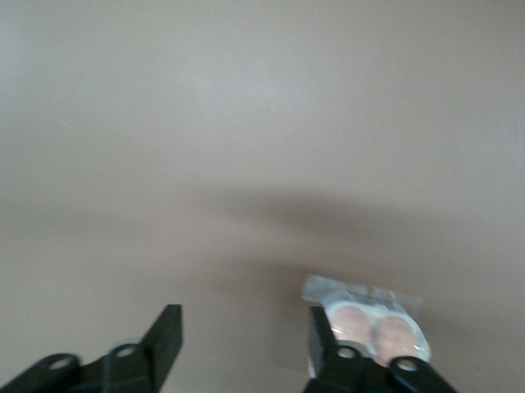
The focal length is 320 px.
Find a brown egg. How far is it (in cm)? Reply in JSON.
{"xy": [394, 337], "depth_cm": 30.7}
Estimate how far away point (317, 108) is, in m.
0.320
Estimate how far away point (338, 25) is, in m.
0.303
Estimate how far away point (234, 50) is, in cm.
31.2
